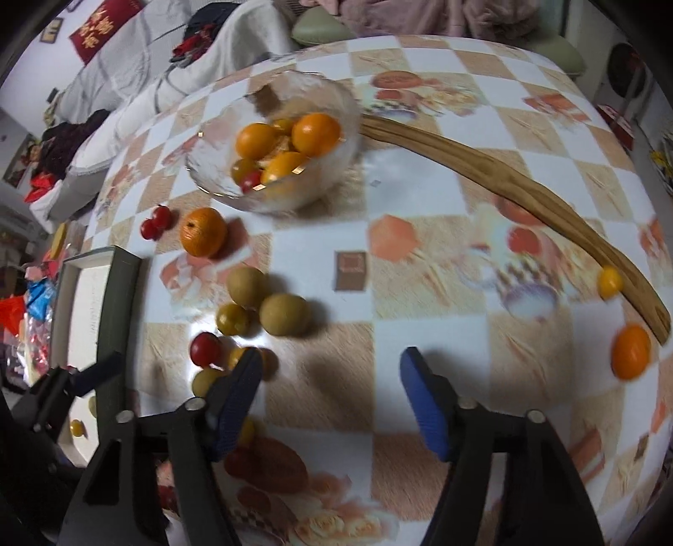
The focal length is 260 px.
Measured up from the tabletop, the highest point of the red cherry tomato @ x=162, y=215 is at 1.7 centimeters.
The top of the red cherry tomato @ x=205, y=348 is 1.8 centimeters above the tabletop.
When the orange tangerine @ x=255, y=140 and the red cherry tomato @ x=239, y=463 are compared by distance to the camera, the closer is the red cherry tomato.
